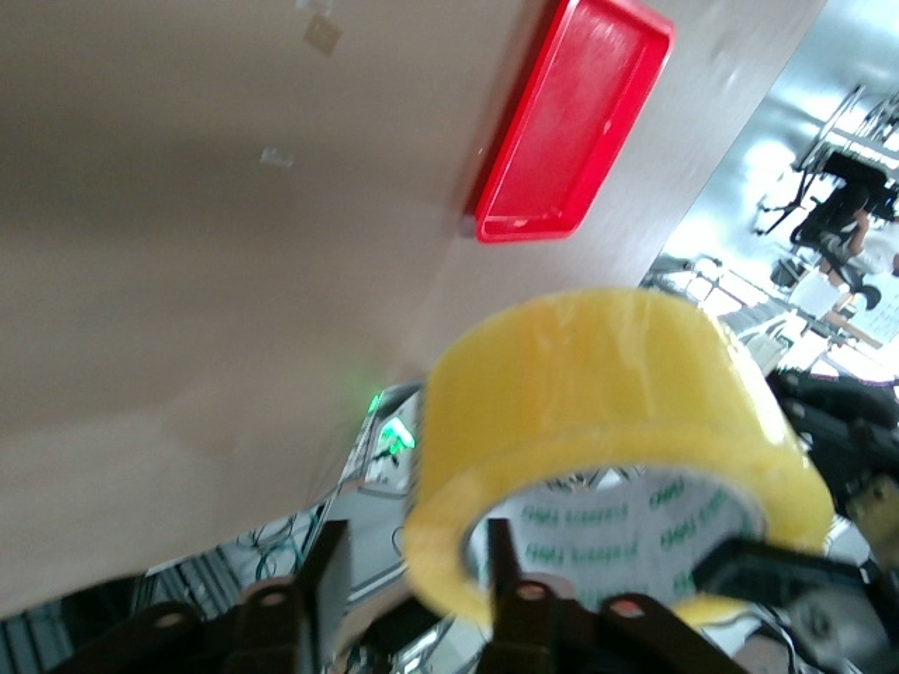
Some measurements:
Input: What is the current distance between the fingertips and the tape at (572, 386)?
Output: 0.067 metres
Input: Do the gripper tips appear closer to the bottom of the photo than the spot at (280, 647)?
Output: no
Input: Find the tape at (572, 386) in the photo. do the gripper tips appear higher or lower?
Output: lower
